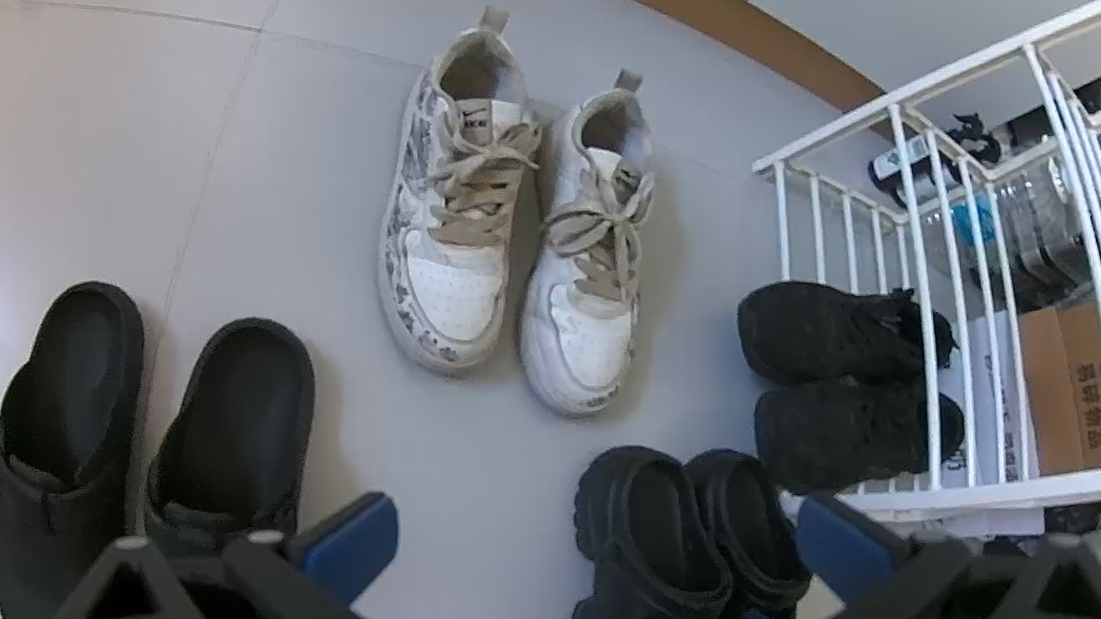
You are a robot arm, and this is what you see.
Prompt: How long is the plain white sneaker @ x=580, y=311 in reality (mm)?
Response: The longest side of the plain white sneaker @ x=580, y=311 is approximately 285 mm.

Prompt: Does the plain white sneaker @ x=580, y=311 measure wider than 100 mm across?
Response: no

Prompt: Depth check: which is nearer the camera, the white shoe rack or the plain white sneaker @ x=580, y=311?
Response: Of the plain white sneaker @ x=580, y=311 and the white shoe rack, the one nearer the lens is the plain white sneaker.

